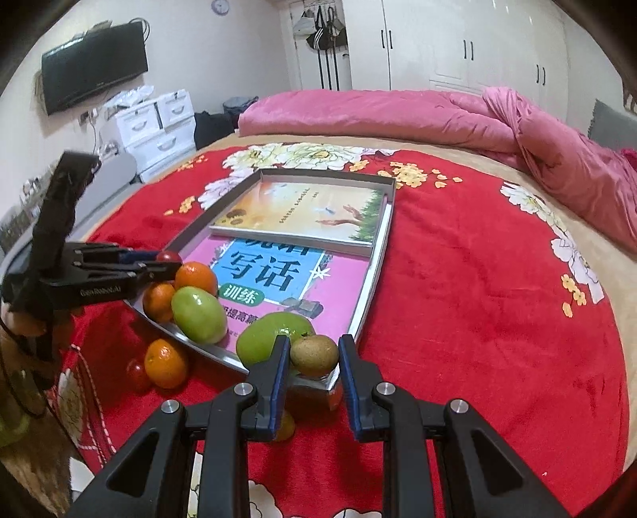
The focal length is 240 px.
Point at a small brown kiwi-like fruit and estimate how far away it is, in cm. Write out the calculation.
Position in the image: (314, 354)
Endpoints: (314, 334), (314, 377)
Apparent size = 377 - 334 = 43 px
Real size ≈ 2.0 cm
Distance = focal length × real size / apparent size = 240 × 2.0 / 43 = 11.2 cm
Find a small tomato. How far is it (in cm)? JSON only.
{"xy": [137, 372], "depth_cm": 15.7}
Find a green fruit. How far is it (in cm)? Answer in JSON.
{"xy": [267, 338], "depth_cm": 14.0}
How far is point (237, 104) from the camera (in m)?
1.721
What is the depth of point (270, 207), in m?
0.317
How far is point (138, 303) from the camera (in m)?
0.204
